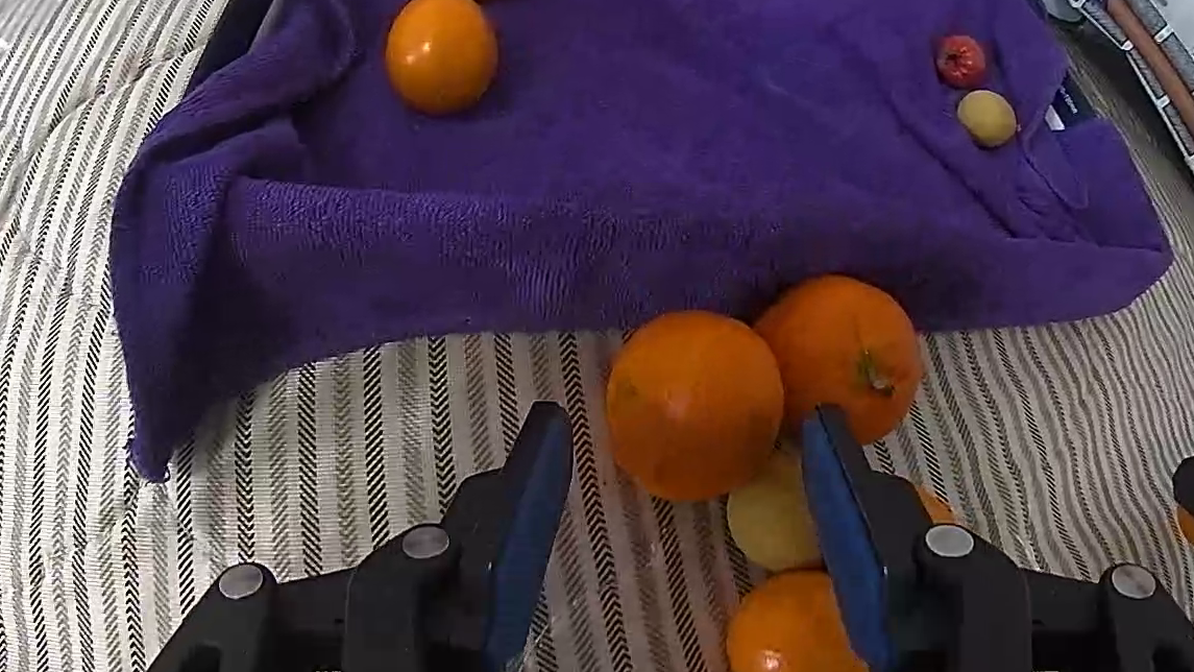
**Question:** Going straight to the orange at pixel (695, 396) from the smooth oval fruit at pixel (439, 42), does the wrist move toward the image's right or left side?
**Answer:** Right

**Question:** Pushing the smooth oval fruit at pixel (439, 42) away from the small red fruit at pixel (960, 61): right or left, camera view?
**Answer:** Left

